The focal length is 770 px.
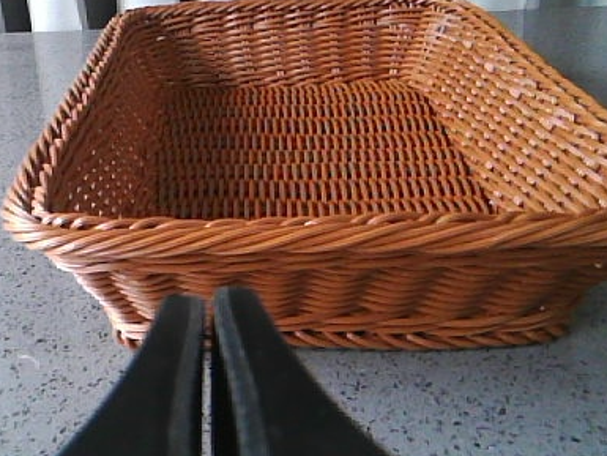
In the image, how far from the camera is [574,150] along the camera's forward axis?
34.4 centimetres

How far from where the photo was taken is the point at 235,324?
0.321 feet

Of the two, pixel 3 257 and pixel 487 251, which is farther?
pixel 3 257

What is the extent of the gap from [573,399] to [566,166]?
0.107m

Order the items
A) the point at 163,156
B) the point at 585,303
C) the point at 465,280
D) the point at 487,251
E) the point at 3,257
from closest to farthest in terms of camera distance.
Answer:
the point at 487,251 < the point at 465,280 < the point at 585,303 < the point at 3,257 < the point at 163,156

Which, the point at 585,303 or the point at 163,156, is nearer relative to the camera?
the point at 585,303

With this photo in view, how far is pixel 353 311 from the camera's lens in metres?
0.291

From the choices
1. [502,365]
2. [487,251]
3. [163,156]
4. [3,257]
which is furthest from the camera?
[163,156]

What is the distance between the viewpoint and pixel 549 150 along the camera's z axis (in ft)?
1.186

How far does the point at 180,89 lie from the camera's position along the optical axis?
53.0 centimetres

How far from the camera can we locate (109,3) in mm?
757

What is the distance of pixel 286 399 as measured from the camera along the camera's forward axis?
0.267 feet

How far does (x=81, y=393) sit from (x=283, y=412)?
0.221m

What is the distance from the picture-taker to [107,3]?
0.755 m

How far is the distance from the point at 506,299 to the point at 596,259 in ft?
0.117

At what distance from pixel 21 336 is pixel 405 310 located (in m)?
0.152

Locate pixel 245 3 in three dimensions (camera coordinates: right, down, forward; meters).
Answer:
(-0.040, -0.156, 0.528)

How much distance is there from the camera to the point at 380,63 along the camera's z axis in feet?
1.774

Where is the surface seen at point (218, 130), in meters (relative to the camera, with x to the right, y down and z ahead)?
(-0.052, -0.060, 0.470)

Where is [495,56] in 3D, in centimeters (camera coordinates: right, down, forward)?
(10.7, -9.7, 44.0)

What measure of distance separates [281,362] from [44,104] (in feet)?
1.644

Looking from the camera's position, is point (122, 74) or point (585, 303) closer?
point (585, 303)
